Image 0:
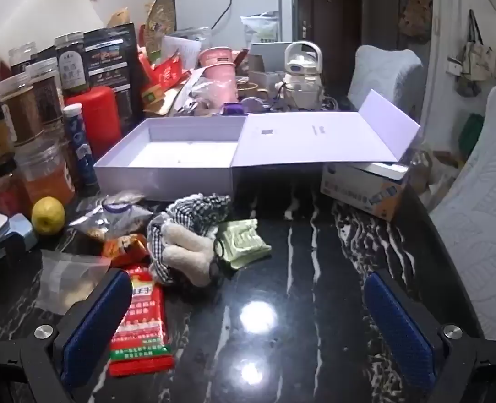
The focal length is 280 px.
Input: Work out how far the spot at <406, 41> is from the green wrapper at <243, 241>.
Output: My estimate is 108 in.
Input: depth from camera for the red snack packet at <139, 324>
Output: Depth: 9 in.
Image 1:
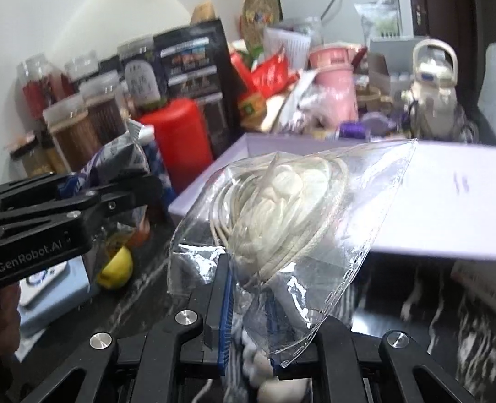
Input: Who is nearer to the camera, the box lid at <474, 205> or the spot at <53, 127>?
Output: It's the box lid at <474, 205>.
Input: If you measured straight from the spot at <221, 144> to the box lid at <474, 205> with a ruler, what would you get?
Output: Roughly 16 in.
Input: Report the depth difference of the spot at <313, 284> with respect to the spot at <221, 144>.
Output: I'd say -17 in.
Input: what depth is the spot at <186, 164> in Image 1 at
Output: 17 in, roughly.
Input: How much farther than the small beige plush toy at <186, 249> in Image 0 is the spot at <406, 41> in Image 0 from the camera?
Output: Looks like 70 in.
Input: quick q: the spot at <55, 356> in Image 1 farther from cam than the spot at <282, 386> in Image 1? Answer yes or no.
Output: Yes.
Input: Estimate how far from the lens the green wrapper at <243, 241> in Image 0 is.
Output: I'd estimate 13 in.
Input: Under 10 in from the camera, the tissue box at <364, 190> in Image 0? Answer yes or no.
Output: No.
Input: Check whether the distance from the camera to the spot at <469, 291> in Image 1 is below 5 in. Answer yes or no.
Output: No.
